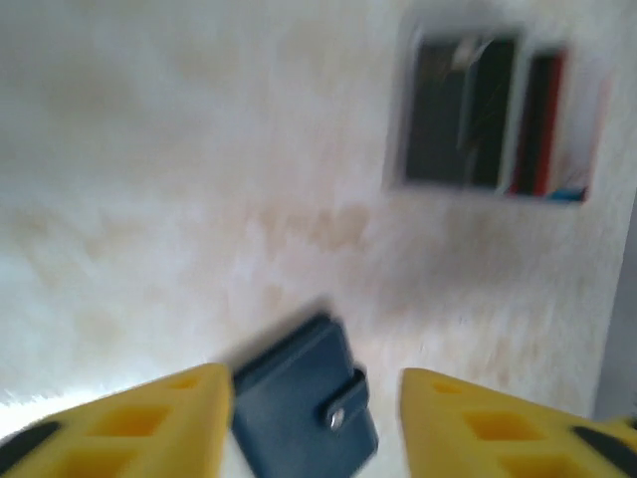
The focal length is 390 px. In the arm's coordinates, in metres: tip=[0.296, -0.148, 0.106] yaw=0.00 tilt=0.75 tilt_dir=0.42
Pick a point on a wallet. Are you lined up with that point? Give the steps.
Wallet: at (302, 422)
Where the gripper would land, going straight down: (167, 291)
Offset right in the picture ≈ 0.059 m
Offset up in the picture ≈ -0.079 m
Picture right, in the arm's axes = (cos(yaw), sin(yaw)) = (cos(0.00), sin(0.00)) = (1.000, 0.000)
Picture up, in the arm's axes = (-sin(yaw), cos(yaw)) = (0.000, 1.000)
Move = offset right × picture right + offset up × picture up = 0.059 × (1.000, 0.000) + (-0.079) × (0.000, 1.000) = (0.059, -0.079) m
Target = tip + move = (0.296, -0.148) + (0.059, -0.079) = (0.355, -0.227) m
Distance to move = √(0.059² + (-0.079)²) = 0.099 m
Lined up (within 0.02 m)? 0.099 ≥ 0.02, so no
